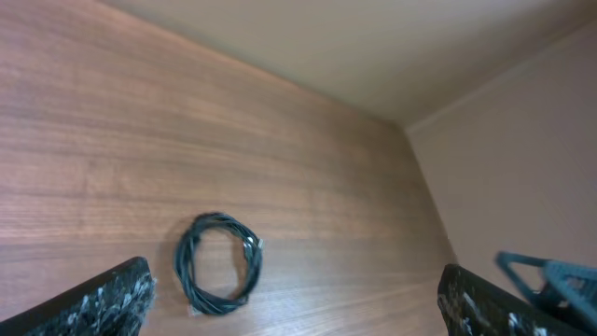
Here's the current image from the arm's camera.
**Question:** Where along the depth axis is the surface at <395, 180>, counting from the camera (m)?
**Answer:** The surface at <395, 180> sits about 0.868m away.

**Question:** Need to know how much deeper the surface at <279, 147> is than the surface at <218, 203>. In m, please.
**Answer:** Around 0.145m deeper.

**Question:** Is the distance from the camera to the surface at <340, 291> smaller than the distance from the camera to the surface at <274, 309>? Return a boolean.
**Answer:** false

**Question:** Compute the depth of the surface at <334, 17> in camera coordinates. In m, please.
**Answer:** Estimated at 0.601m.

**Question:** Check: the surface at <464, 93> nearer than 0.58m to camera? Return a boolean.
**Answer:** false

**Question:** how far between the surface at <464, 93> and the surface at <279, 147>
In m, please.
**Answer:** Roughly 0.695m.

